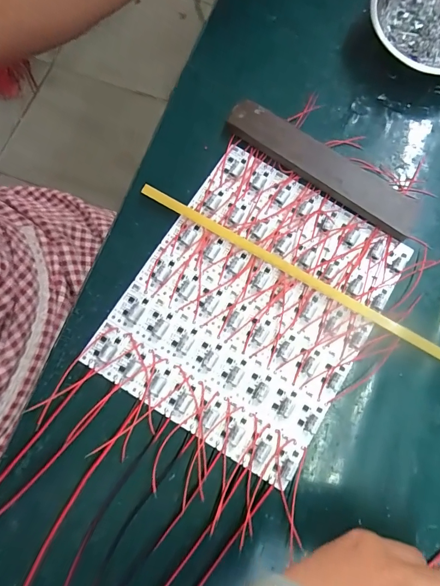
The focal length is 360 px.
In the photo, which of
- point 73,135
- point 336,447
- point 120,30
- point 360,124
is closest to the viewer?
point 336,447

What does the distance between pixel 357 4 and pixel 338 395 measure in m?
0.43

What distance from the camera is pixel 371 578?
8.89 inches

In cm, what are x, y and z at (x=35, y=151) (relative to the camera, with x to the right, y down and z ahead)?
(-52.9, -42.8, 117.2)

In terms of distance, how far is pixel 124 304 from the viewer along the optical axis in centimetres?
34.3

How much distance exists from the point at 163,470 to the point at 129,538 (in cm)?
5.3

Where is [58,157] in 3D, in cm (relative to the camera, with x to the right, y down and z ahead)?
(-46.6, -41.2, 117.1)

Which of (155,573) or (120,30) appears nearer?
(155,573)

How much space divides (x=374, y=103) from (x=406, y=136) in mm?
49

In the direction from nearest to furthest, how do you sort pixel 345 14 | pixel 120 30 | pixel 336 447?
pixel 336 447 < pixel 345 14 < pixel 120 30

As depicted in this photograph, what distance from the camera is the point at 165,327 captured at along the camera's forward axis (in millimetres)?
327

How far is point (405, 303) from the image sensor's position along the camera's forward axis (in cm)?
30.7

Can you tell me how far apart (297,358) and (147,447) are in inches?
5.54

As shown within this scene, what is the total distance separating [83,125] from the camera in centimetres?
115.4

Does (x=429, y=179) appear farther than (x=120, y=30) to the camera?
No

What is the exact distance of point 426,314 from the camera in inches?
12.05

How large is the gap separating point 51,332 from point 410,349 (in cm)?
34.3

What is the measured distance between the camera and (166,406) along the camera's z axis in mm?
325

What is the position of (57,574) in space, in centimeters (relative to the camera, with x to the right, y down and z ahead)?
(-11.6, 21.0, 31.8)

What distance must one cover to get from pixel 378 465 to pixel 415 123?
32.7 centimetres

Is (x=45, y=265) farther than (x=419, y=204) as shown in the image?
Yes

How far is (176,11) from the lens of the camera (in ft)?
3.99

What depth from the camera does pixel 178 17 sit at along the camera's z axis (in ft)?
4.01
